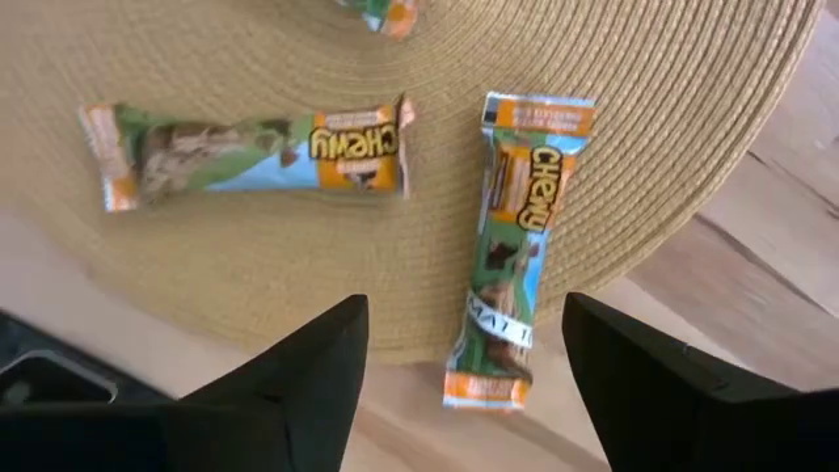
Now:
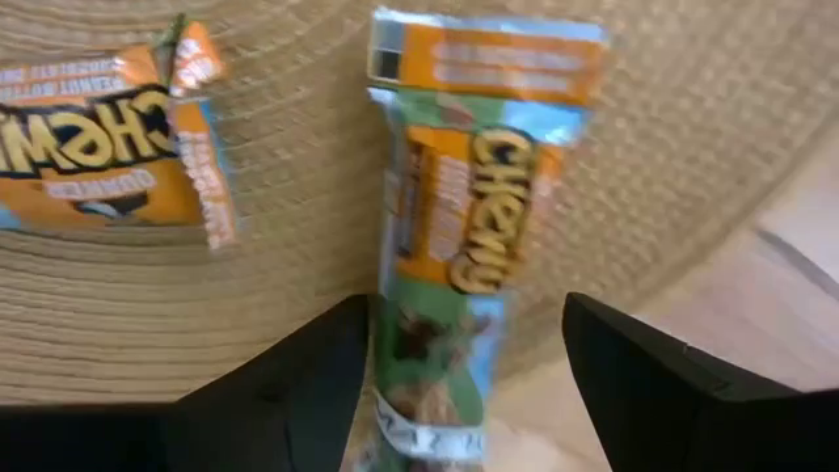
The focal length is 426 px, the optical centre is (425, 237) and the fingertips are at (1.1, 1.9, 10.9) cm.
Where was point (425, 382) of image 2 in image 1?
[501, 284]
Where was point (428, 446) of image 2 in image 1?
[500, 329]
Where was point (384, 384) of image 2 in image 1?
[478, 286]
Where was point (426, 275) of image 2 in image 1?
[505, 219]
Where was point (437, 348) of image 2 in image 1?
[509, 262]
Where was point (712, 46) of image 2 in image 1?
[657, 112]
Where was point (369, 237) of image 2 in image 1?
[470, 206]
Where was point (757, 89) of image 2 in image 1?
[685, 134]
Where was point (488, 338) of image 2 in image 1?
[537, 258]
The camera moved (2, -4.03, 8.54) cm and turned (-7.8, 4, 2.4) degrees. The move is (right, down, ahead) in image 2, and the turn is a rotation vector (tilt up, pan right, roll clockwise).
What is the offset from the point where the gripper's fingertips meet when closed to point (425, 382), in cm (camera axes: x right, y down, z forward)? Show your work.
Same point in image 1: (501, 284)
Lens distortion: small
With the camera's turn undone = (501, 284) rotated by (7.8, -4, -2.4) degrees = (471, 223)
Shift in y = 223 - 382 = -159 px
Pixels from centre = 223 - 237 = -14 px
Depth = (focal length * move down - pixels from centre * move ahead) / shift = (426 * (-4.03) - (-14) * 8.54) / (-159) = (-1716.78 - (-119.56)) / (-159) = -1597.22 / (-159) = 10.0 cm
Right of the camera = (x - centre x) * depth / focal length = (425 - 425) * 10.0 / 426 = 0.0 cm
Down from the camera = (y - centre y) * depth / focal length = (382 - 237) * 10.0 / 426 = 3.4 cm
Offset = (right, down, depth) - fingertips = (0.0, 3.4, 10.0) - (1.1, 1.9, 10.9) = (-1.1, 1.5, -0.9) cm
Would closing now pinch that exact spot? maybe
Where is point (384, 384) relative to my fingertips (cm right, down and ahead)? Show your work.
Same point in image 1: (478, 286)
Lens distortion: small
With the camera's turn undone = (478, 286) rotated by (7.8, -4, -2.4) degrees = (449, 226)
Shift in y = 226 - 384 = -158 px
Pixels from centre = 226 - 237 = -11 px
Depth = (focal length * move down - pixels from centre * move ahead) / shift = (426 * (-4.03) - (-11) * 8.54) / (-158) = (-1716.78 - (-93.94)) / (-158) = -1622.84 / (-158) = 10.3 cm
Right of the camera = (x - centre x) * depth / focal length = (384 - 425) * 10.3 / 426 = -1.0 cm
Down from the camera = (y - centre y) * depth / focal length = (384 - 237) * 10.3 / 426 = 3.6 cm
Offset = (right, down, depth) - fingertips = (-1.0, 3.6, 10.3) - (1.1, 1.9, 10.9) = (-2.1, 1.7, -0.6) cm
Would closing now pinch that exact spot? maybe
